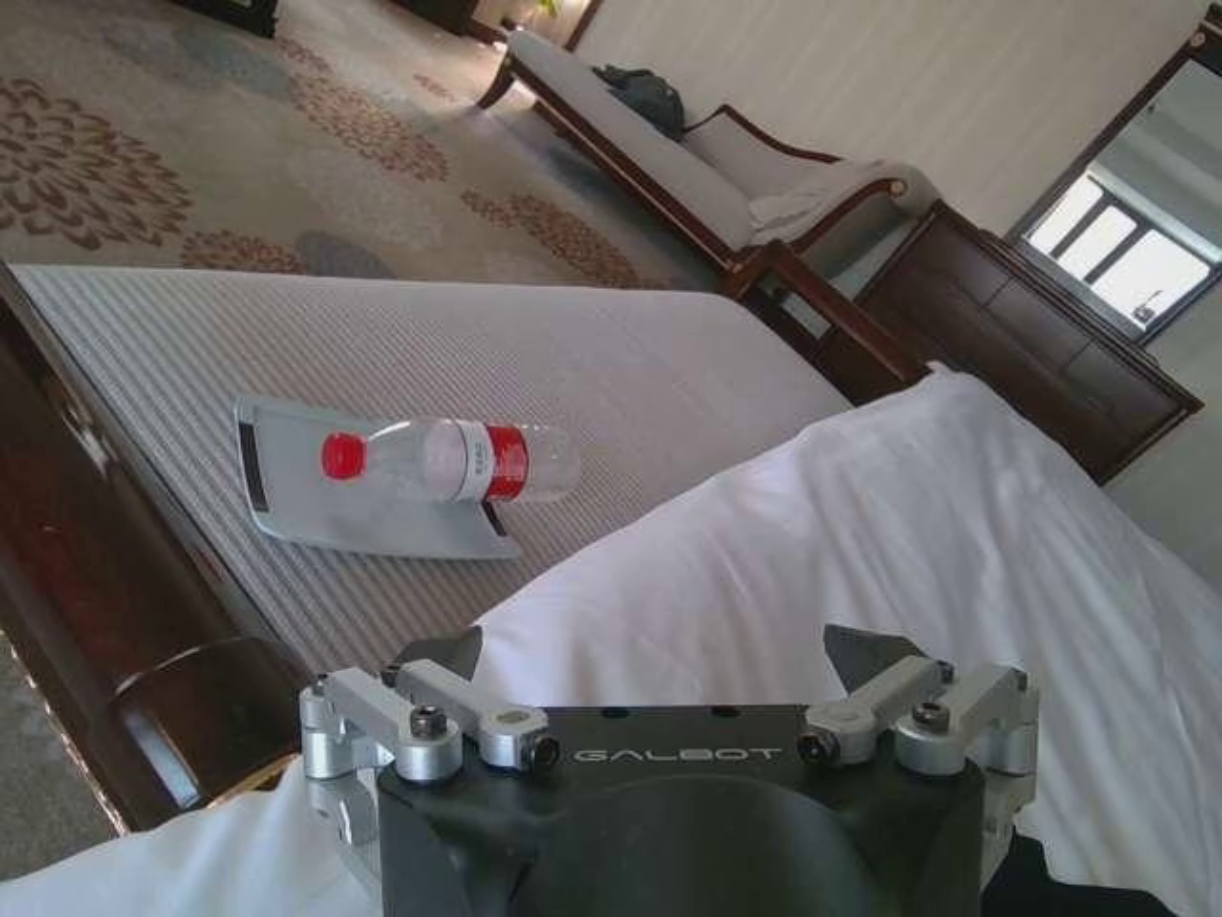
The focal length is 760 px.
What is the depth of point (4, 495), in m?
0.263
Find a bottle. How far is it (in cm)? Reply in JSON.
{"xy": [434, 459], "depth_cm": 54.5}
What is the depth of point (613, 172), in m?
3.365
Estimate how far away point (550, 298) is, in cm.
105.1
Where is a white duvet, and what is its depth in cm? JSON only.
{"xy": [923, 516], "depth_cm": 67.8}
